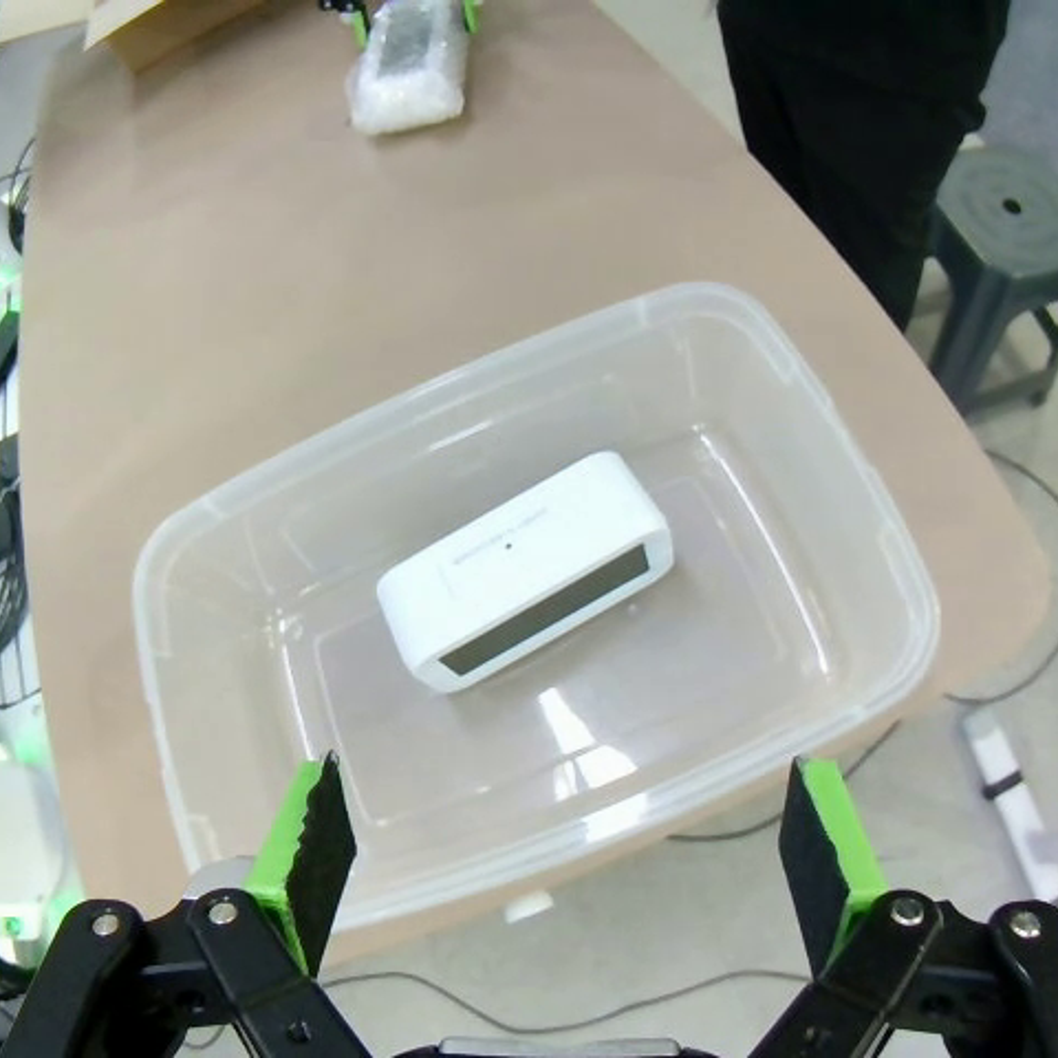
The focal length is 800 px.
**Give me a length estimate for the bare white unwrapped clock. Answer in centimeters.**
approximately 13.3 cm

